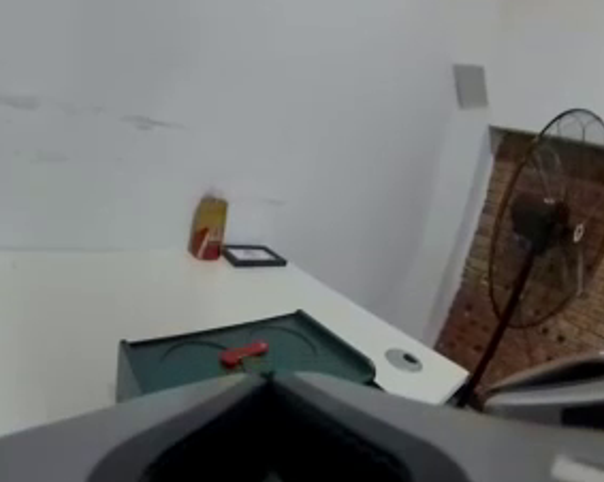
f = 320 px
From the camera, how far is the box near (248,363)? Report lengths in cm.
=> Around 31.5 cm.
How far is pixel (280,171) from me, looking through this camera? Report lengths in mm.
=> Around 855 mm.
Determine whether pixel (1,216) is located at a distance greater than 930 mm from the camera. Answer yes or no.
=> No.
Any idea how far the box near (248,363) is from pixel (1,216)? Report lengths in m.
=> Around 0.536 m.
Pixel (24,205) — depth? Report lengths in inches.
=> Around 18.3 in.
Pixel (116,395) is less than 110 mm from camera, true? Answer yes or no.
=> No.
